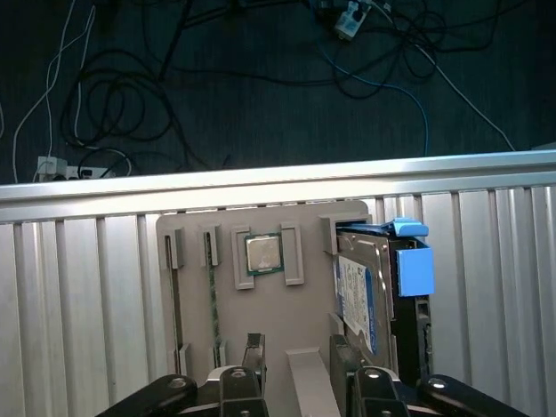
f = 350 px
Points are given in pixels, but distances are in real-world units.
Operator: How much is the distance from point column 236, row 306 to point column 176, row 134?
Robot: 96.3cm
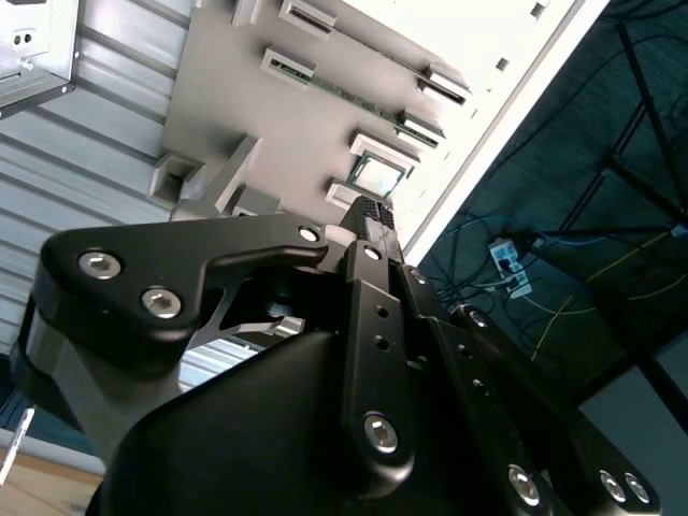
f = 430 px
Operator: How much is the distance from point column 198, row 260 to point column 555, row 424?
Robot: 8.4cm
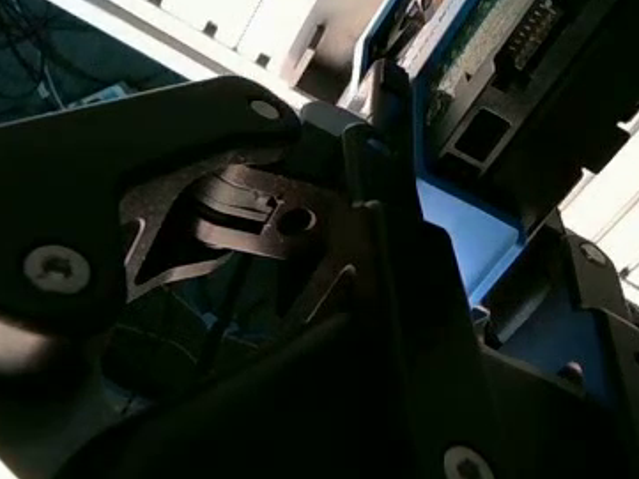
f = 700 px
Operator: How much is the distance from point column 537, row 398 to point column 570, row 9?
Robot: 6.5cm
